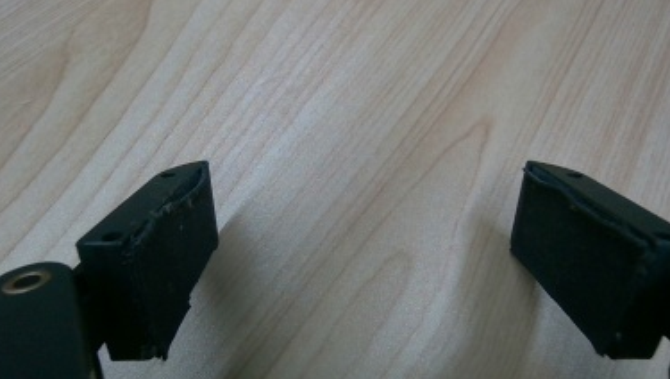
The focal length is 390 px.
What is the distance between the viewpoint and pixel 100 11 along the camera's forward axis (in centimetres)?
13.7

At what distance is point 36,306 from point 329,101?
89 millimetres

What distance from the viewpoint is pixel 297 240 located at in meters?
0.102

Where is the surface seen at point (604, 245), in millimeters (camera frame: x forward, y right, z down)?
(66, 47, 10)

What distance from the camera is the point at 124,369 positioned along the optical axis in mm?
88

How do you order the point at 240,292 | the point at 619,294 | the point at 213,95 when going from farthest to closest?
the point at 213,95, the point at 240,292, the point at 619,294

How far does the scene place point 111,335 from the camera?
6.4 centimetres

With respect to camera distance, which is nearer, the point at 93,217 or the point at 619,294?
the point at 619,294

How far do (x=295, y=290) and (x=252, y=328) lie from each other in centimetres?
1.3

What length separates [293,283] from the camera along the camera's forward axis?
0.318 feet

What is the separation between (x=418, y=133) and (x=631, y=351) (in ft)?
0.236

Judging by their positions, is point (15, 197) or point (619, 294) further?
point (15, 197)

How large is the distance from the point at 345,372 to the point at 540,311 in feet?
0.163

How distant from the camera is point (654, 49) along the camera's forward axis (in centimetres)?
13.0

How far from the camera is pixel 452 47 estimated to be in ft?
0.428

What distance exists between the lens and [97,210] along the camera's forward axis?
10.5cm

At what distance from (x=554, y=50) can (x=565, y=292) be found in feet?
0.296

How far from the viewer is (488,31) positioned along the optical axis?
13.4 cm

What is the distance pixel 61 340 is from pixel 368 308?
6.4 cm

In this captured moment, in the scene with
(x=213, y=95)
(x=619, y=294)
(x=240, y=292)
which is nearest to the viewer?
(x=619, y=294)

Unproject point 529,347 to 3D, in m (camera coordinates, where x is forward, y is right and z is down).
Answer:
(0.090, 0.046, 0.038)

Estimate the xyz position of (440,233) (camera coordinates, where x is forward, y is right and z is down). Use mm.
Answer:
(103, 28, 12)

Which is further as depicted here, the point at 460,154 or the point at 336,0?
the point at 336,0
